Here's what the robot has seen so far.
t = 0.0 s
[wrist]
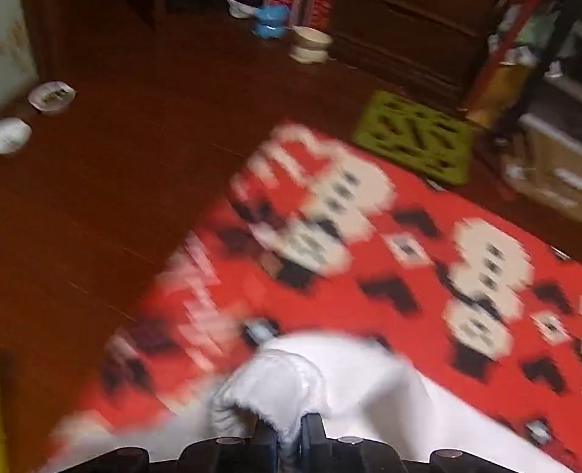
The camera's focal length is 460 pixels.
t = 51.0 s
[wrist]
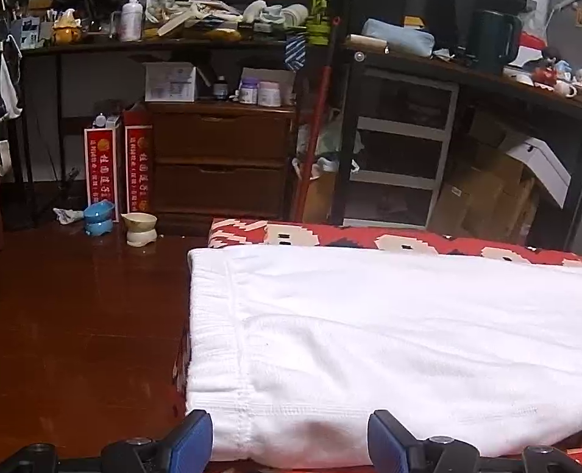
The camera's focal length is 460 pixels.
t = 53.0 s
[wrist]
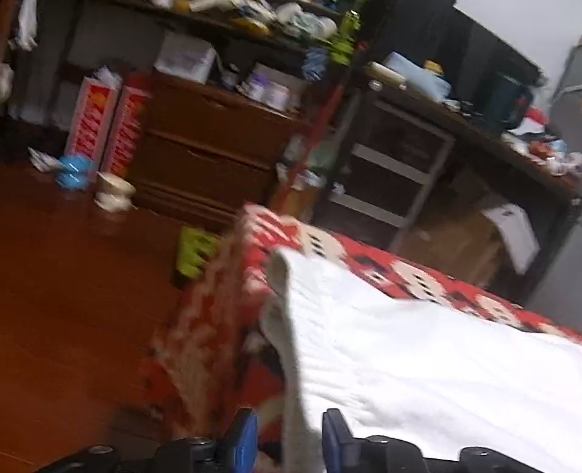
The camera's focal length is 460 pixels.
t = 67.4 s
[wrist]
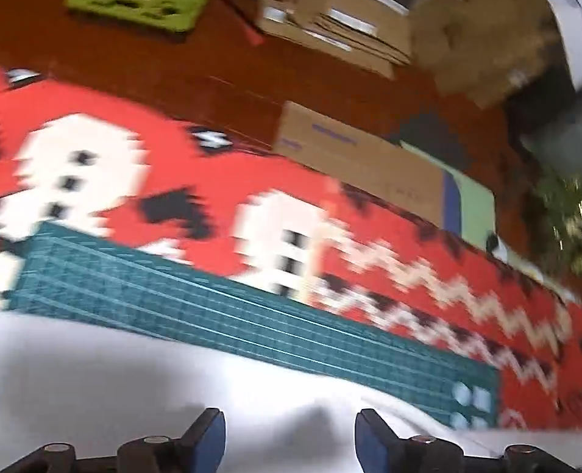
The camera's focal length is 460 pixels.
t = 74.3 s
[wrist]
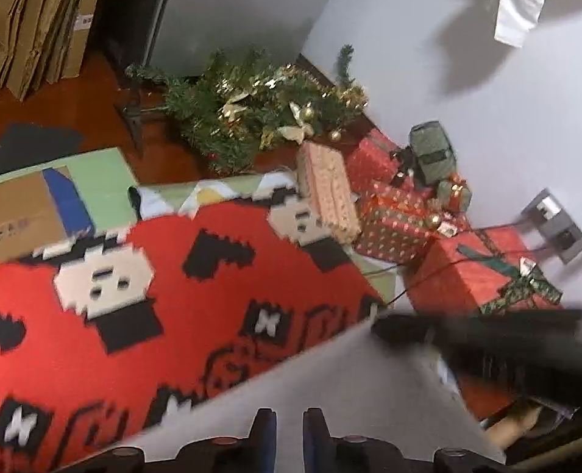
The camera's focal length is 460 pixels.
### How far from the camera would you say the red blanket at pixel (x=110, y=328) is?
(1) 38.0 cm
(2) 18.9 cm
2

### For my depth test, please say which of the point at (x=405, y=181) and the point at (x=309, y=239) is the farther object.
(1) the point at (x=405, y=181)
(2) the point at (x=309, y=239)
1

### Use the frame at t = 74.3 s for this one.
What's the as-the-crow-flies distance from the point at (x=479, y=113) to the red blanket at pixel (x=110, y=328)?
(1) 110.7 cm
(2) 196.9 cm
1

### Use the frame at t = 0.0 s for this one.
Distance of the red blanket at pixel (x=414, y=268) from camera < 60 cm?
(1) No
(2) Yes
2

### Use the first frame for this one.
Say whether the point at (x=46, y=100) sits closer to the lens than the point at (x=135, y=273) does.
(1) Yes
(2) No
2

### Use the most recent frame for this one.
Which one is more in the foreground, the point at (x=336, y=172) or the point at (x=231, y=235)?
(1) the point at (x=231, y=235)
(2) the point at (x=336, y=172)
1

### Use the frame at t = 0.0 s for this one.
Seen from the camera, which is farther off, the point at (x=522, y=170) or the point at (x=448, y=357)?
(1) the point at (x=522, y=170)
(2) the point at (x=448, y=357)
1

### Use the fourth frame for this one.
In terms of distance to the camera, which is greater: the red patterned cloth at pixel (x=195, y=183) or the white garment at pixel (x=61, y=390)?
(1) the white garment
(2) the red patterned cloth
2

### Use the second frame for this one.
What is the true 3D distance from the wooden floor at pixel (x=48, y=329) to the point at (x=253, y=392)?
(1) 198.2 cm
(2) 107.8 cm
2

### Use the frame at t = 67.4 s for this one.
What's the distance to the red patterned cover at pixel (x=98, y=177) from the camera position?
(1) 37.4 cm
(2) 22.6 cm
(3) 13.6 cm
2

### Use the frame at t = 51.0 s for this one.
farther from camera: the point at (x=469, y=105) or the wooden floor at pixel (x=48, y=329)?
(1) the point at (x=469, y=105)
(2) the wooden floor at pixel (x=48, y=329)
1

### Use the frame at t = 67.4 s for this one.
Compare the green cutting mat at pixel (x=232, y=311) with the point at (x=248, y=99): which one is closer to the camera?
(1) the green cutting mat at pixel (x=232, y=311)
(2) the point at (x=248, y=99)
1

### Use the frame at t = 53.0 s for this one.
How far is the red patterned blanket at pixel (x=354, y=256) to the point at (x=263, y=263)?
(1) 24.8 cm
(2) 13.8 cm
2

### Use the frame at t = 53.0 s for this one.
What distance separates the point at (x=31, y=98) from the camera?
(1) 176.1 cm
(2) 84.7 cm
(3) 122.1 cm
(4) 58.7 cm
1

